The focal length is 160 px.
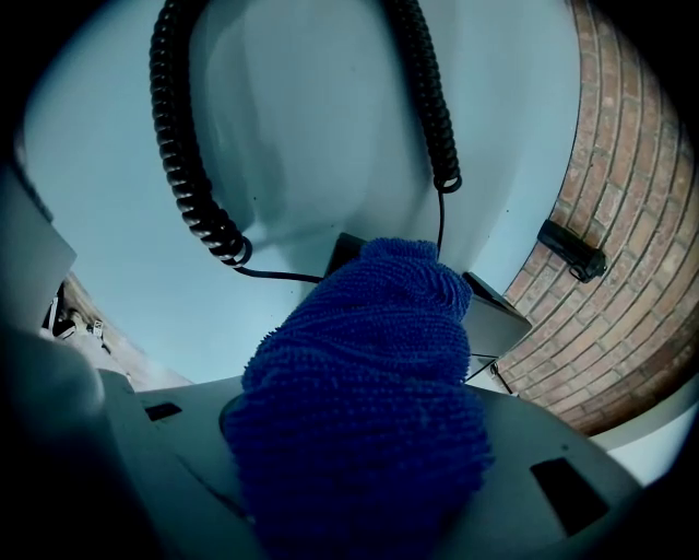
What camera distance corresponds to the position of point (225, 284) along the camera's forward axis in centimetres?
8.0

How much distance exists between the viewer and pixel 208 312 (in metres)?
0.085

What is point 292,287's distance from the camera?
0.099m

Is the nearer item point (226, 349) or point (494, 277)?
point (226, 349)

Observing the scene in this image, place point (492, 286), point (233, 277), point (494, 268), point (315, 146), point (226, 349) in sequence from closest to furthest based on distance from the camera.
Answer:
1. point (315, 146)
2. point (233, 277)
3. point (226, 349)
4. point (494, 268)
5. point (492, 286)

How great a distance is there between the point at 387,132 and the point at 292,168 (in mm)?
49

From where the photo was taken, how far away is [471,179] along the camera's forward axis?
100 millimetres

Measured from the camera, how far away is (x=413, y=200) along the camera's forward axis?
93 millimetres

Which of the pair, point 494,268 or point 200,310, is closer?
point 200,310

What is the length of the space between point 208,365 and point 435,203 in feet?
0.753

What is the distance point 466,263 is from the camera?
0.177m

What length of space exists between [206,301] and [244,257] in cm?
4.7

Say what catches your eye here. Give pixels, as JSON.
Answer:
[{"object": "blue cloth", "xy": [371, 406]}]

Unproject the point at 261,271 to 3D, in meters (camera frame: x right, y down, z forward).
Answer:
(-0.048, -0.004, 0.083)

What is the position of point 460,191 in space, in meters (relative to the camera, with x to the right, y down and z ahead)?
(0.084, -0.066, 0.103)

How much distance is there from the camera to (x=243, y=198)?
0.060 meters

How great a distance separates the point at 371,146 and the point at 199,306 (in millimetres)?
131

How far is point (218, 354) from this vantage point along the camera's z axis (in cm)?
10.9
